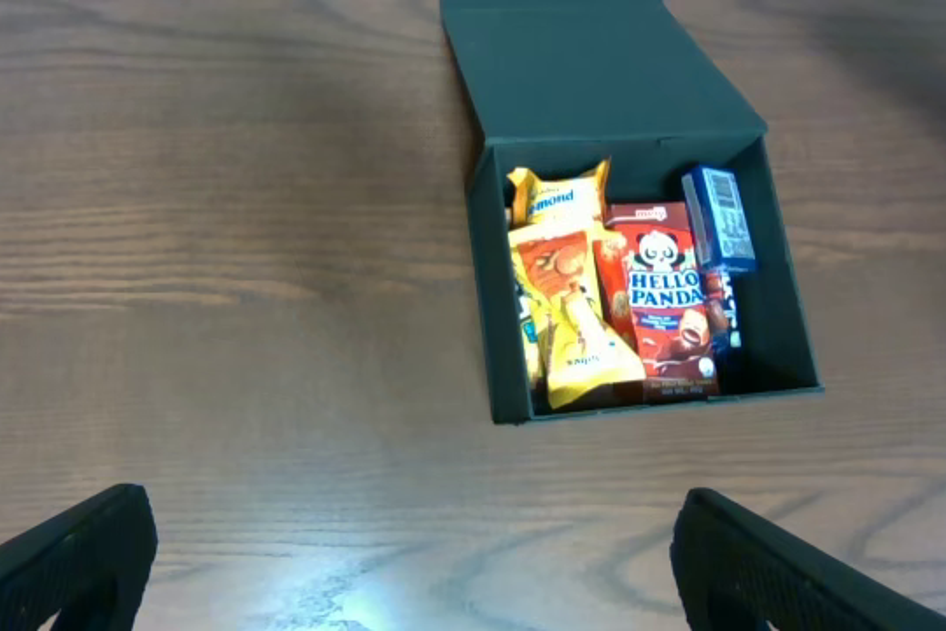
Query: If you measured the blue packet with a tape, what would you get along its longest side?
A: 4.7in
B: 3.0in
C: 11.2in
D: 7.2in
Result: B: 3.0in
Query: How much jaw opening does the blue packet require?
A: 1.5in
B: 3.1in
Result: A: 1.5in
Query: At what distance from the camera does the box appear?
A: 29.7in
B: 9.2in
C: 16.5in
Result: C: 16.5in
Query: Tell me the distance from the viewpoint to the blue packet.
A: 9.5in
B: 15.4in
Result: B: 15.4in
